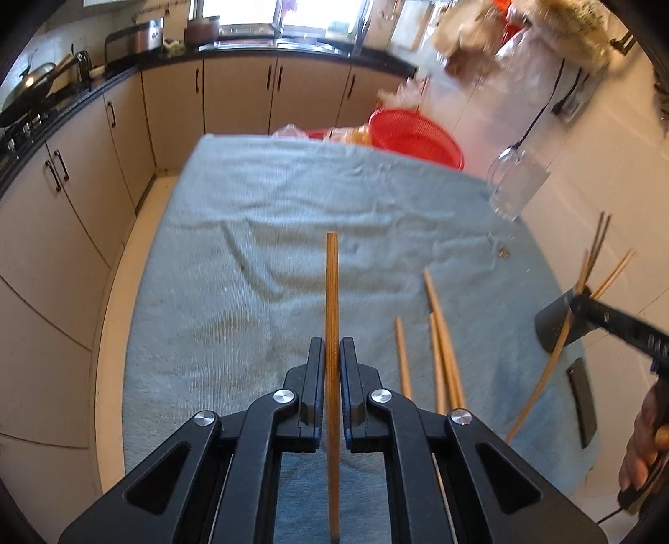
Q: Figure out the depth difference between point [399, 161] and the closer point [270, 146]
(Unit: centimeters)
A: 6.5cm
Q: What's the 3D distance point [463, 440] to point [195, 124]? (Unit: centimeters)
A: 156.3cm
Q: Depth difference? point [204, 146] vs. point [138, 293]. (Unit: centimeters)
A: 15.3cm
